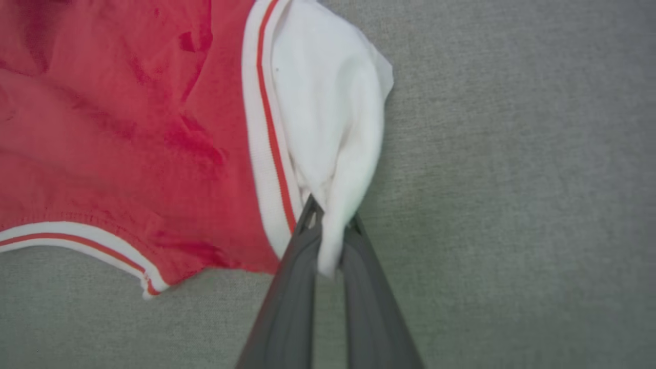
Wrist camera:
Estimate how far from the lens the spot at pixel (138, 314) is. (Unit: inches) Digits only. 5
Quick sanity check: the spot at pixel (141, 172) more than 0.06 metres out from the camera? Yes
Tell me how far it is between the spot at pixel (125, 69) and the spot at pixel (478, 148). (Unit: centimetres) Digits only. 21
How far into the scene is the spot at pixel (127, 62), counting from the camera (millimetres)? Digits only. 151
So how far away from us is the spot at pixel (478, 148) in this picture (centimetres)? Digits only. 12
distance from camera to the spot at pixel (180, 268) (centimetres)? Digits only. 13
